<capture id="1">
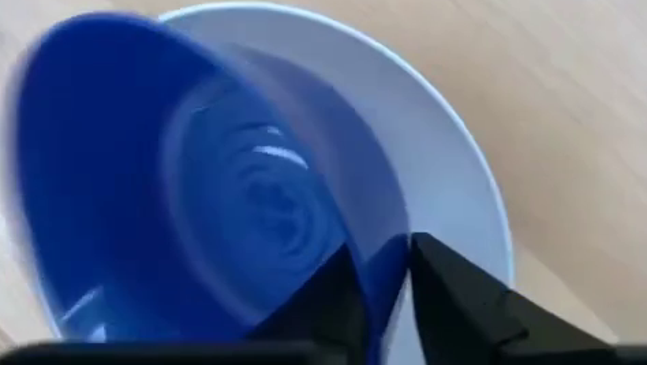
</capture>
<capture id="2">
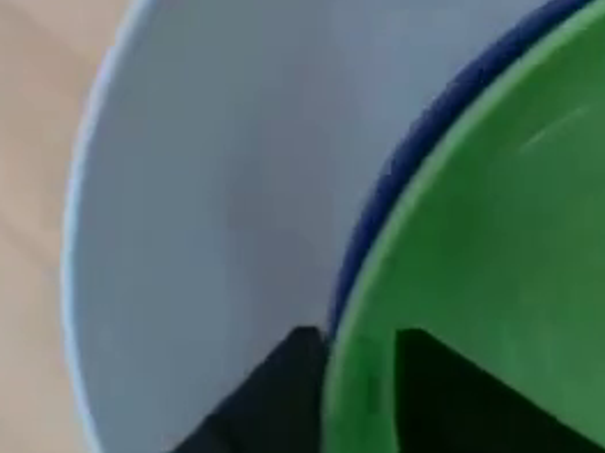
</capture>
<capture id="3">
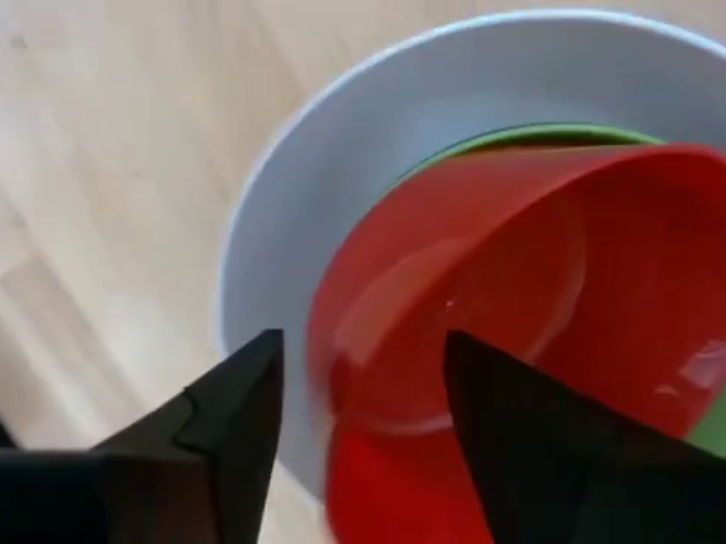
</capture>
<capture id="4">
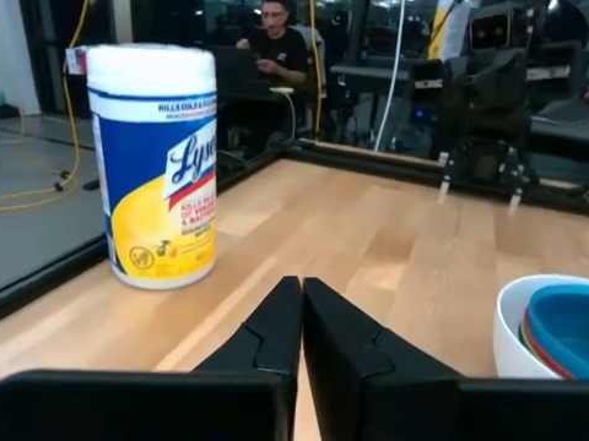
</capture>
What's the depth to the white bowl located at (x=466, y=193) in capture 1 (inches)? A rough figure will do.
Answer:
7
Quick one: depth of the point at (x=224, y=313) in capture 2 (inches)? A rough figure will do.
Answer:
6
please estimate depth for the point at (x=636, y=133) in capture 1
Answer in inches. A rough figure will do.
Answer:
6
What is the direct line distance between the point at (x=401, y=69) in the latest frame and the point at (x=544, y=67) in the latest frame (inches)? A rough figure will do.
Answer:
29
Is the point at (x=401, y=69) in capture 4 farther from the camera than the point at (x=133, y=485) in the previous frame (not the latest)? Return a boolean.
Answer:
True
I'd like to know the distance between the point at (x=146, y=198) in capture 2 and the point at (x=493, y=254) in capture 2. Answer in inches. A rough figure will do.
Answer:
3
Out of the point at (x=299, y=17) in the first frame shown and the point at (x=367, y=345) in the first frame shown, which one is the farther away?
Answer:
point at (x=299, y=17) in the first frame shown
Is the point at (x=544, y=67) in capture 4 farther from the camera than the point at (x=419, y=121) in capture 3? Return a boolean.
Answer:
True
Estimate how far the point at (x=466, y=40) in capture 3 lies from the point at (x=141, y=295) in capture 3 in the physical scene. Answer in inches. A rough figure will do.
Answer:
6
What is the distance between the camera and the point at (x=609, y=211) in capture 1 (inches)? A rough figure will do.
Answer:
6
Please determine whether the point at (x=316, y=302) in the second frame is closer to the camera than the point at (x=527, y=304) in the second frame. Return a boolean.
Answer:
False
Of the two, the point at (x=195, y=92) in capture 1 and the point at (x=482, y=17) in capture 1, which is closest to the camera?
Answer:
point at (x=195, y=92) in capture 1
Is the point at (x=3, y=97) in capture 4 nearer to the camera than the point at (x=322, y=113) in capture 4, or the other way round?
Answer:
point at (x=322, y=113) in capture 4
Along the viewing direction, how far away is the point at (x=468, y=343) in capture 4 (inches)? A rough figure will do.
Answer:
14
